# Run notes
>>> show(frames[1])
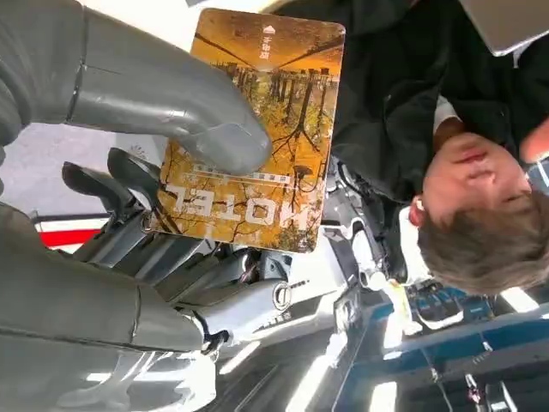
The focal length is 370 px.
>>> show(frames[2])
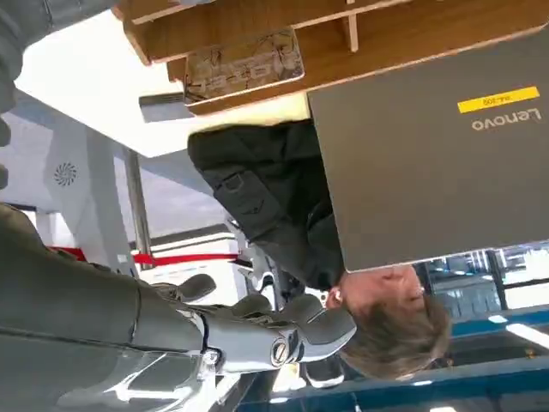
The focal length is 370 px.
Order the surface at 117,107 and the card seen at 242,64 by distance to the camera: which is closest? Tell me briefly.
The card seen at 242,64 is the nearer one.
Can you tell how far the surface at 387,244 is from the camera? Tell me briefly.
Maybe 35.4 centimetres.
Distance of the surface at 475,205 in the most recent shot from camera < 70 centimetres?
yes
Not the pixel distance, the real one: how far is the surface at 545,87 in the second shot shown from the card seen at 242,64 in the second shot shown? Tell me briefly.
Straight line: 36.1 centimetres.
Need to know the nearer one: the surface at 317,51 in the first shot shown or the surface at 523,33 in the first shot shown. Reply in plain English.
Should be the surface at 317,51 in the first shot shown.
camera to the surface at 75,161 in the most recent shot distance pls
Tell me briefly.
That's 129.9 centimetres.
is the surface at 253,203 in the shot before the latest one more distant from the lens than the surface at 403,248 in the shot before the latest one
no
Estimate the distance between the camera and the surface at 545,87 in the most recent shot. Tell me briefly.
About 38.4 centimetres.
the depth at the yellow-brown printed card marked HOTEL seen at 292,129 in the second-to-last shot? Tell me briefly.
I'd say 12.1 centimetres.
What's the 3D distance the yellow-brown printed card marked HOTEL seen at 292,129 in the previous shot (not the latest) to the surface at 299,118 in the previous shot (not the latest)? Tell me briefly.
Estimated: 0.4 centimetres.
